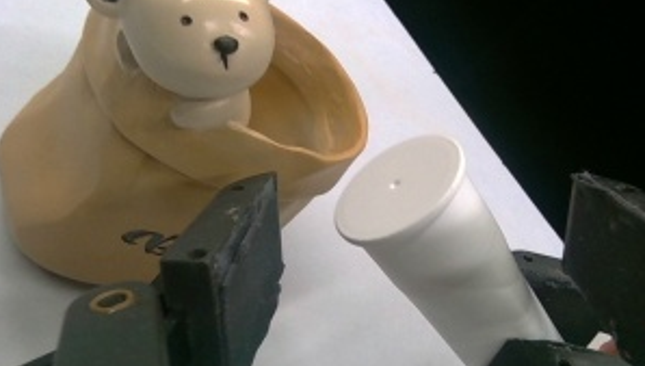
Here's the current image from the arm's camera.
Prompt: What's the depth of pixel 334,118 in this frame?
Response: 15.9 cm.

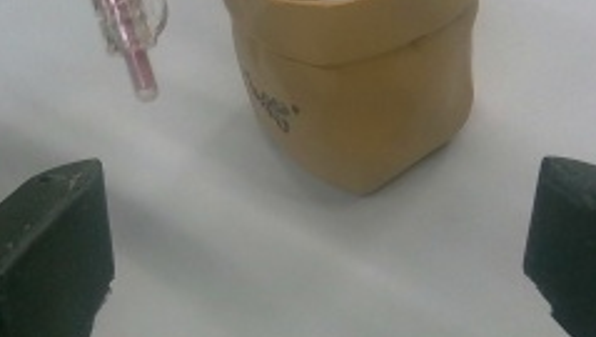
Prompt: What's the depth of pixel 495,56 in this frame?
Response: 21.8 cm.

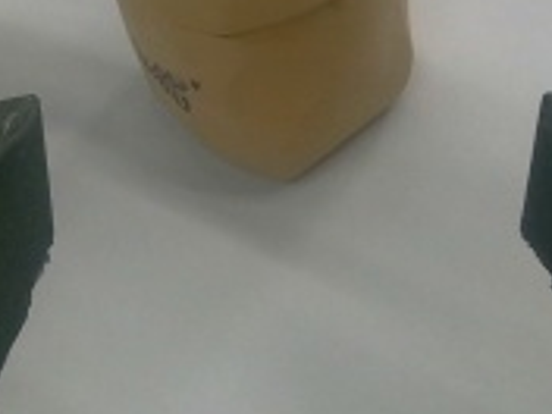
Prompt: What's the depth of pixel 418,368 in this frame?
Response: 15.9 cm.

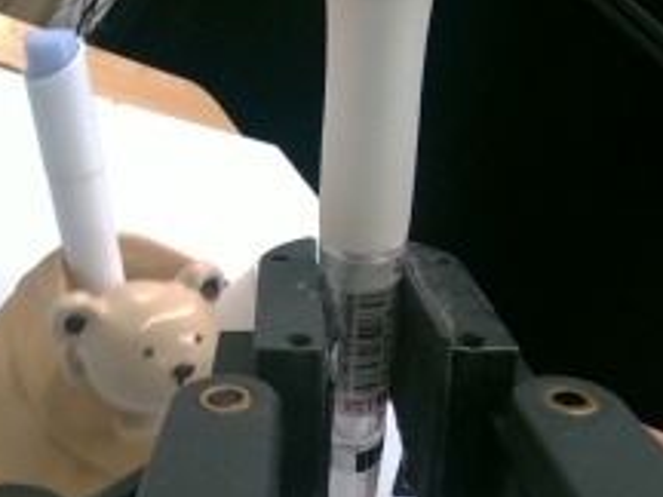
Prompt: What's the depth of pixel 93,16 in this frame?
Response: 169.2 cm.

